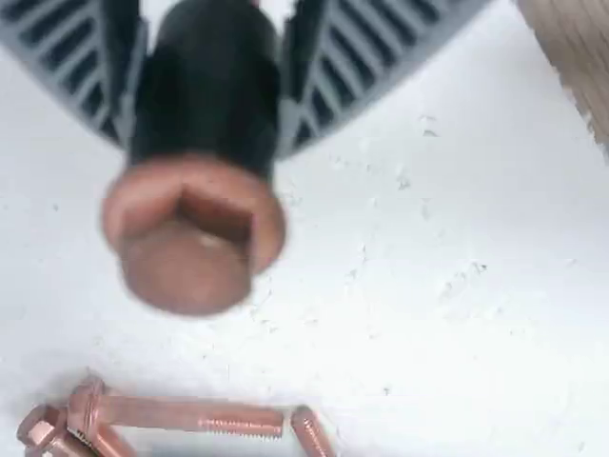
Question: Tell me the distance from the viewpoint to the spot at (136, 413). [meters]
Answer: Estimated at 0.218 m.

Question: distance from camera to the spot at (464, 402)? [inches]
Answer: Depth: 8.5 in.

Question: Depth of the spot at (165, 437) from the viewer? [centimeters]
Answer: Roughly 21.8 cm from the viewpoint.

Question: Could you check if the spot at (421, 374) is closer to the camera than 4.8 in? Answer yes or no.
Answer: No.

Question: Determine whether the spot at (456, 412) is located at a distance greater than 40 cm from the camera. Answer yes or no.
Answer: No.

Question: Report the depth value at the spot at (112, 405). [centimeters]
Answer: That's 22.0 cm.

